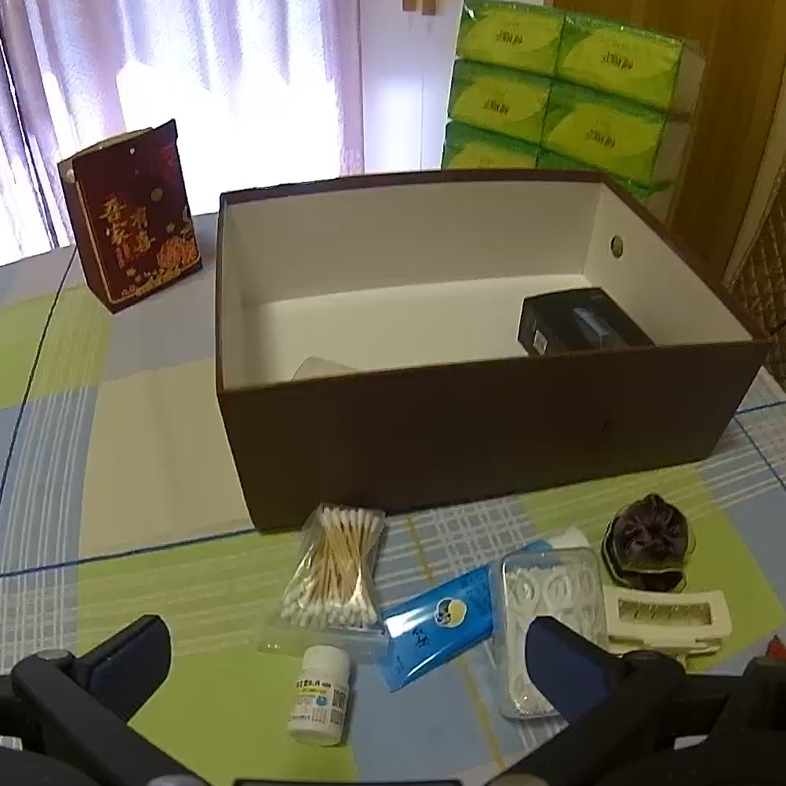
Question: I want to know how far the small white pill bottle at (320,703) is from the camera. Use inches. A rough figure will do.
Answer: about 11 in

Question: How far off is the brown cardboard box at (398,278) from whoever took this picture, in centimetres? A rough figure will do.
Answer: about 51 cm

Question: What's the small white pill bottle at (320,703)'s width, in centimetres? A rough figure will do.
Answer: about 3 cm

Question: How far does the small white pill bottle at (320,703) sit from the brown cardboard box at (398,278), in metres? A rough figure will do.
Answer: about 0.38 m

